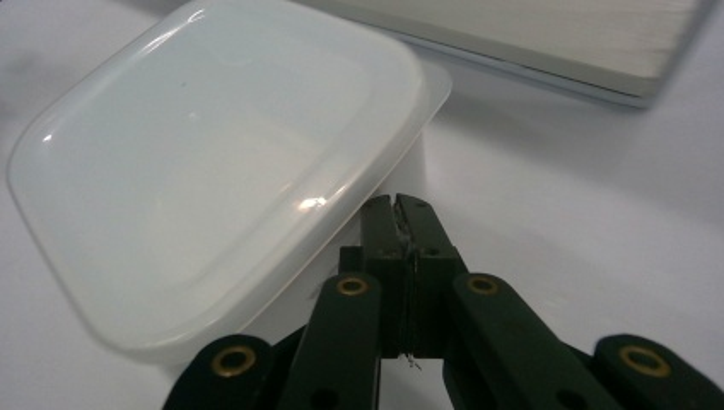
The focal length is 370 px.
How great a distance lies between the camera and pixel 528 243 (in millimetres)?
140

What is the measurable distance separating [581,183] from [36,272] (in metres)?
0.26

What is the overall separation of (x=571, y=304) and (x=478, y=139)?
79mm

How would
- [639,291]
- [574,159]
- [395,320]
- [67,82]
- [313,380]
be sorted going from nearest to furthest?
1. [313,380]
2. [395,320]
3. [639,291]
4. [574,159]
5. [67,82]

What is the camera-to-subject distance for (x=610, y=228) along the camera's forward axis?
13.6cm

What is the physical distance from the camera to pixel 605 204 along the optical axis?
141 mm

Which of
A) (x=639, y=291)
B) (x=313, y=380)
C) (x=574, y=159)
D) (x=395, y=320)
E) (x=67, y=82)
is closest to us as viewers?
(x=313, y=380)

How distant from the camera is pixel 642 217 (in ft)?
0.44

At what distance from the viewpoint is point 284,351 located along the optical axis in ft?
0.21

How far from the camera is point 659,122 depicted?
0.499 feet

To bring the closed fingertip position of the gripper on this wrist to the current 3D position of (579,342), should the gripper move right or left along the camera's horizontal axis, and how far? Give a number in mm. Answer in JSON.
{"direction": "right", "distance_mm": 63}

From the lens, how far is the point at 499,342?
56 millimetres

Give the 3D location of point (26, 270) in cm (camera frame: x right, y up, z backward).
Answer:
(-17.3, -3.4, -19.0)

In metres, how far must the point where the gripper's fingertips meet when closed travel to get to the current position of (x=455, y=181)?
0.06

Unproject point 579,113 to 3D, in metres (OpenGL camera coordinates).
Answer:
(0.096, 0.040, -0.162)

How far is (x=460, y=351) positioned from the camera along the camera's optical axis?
0.07 meters

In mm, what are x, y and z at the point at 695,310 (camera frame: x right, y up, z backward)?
(107, -34, -118)

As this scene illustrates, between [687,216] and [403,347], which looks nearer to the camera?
[403,347]

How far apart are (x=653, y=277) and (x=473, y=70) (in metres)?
0.12

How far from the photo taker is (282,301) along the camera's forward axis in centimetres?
15.2

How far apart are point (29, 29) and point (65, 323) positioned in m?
0.31

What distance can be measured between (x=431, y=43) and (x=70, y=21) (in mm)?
327

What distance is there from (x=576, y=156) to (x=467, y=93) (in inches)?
2.31

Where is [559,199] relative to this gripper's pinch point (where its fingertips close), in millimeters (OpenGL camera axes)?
(69, 9, -34)

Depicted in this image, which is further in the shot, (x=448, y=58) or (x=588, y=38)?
(x=448, y=58)

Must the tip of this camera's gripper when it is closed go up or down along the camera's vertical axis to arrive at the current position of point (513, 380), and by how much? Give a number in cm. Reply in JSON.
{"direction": "down", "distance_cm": 1.7}

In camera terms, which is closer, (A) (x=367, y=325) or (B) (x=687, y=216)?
(A) (x=367, y=325)
